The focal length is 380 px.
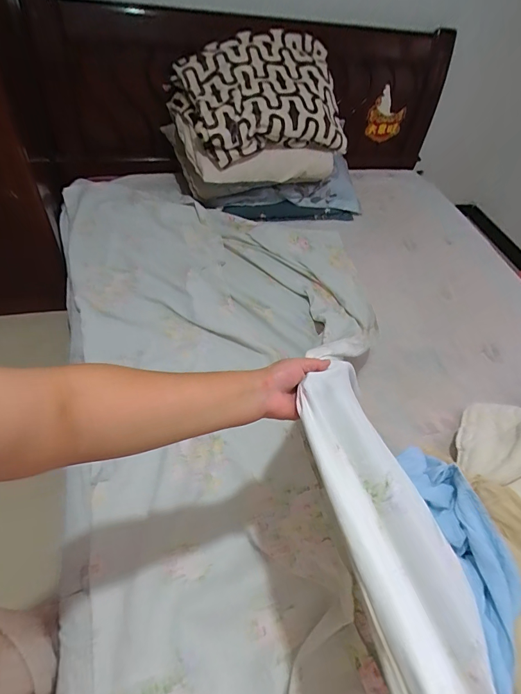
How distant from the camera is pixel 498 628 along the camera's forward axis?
2.307 feet

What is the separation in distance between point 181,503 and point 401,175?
70.21 inches

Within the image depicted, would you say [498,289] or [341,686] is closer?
[341,686]

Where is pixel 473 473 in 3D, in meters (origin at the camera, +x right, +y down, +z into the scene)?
(0.529, 0.314, 0.948)

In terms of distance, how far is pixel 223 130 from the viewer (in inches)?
45.29

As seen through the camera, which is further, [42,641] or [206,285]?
[206,285]

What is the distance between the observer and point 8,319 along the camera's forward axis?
1.676 meters

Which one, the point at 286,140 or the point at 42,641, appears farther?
the point at 286,140

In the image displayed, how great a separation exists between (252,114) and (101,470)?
1091 mm

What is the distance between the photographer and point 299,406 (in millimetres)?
486

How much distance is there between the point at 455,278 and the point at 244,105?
3.142ft

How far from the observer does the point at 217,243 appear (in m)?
1.450

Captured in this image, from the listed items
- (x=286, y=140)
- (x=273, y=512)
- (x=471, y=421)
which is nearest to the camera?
(x=273, y=512)

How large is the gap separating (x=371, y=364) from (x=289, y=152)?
0.761 metres

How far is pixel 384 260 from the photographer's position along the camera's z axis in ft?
4.690

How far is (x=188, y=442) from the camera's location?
3.145 ft

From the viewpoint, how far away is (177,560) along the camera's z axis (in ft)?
2.681

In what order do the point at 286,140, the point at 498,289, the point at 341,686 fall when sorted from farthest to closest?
the point at 498,289 → the point at 286,140 → the point at 341,686

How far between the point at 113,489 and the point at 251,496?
0.320 meters

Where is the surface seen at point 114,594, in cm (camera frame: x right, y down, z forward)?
(-29.7, 50.3, 77.4)

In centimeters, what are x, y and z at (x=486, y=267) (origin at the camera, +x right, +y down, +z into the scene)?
(89.4, -31.3, 150.6)

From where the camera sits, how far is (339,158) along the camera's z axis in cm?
139.4

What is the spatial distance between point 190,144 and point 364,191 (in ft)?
2.620
